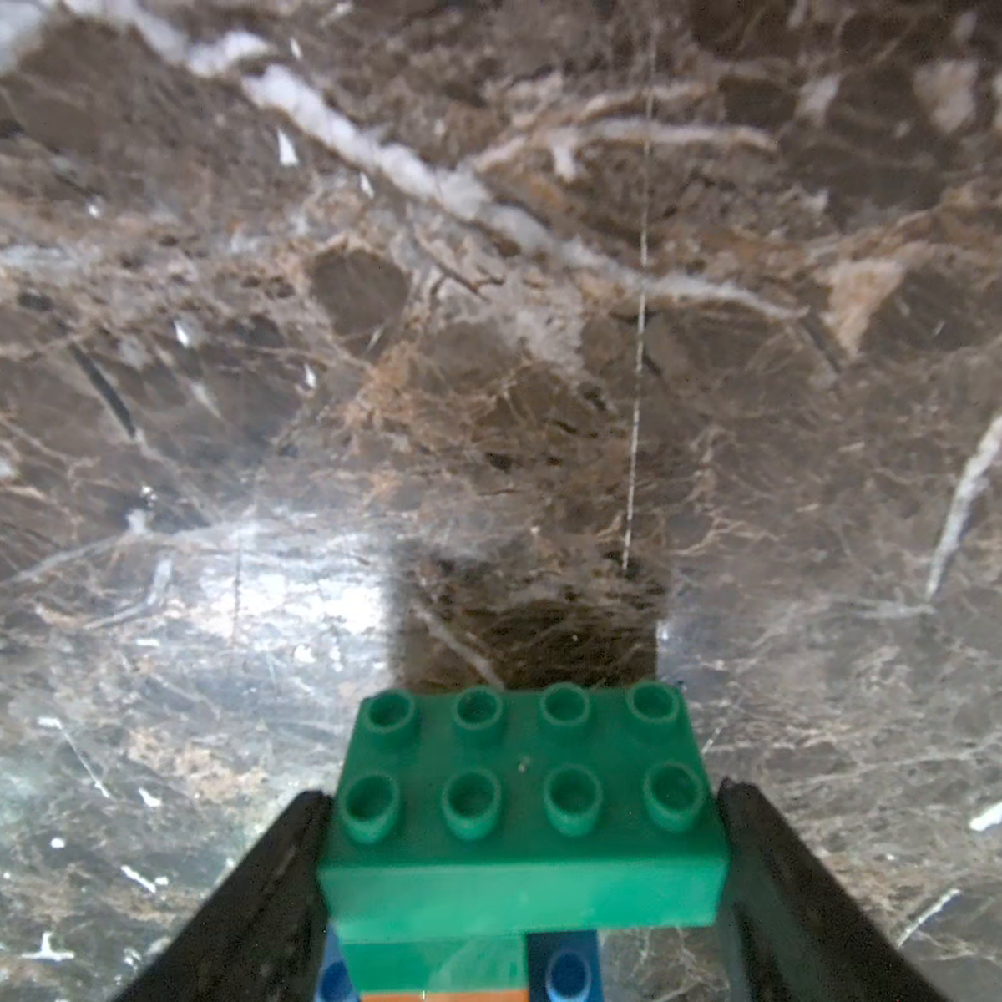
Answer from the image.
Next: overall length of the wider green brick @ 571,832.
5.9cm
